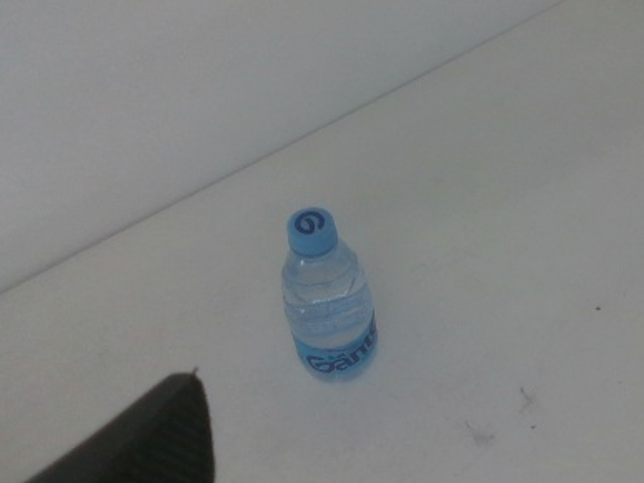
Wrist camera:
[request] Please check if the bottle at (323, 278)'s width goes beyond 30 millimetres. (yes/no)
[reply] Yes
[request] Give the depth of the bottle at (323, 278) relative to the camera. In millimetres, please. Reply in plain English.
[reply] Along the camera's viewing axis, the bottle at (323, 278) is 513 millimetres out.
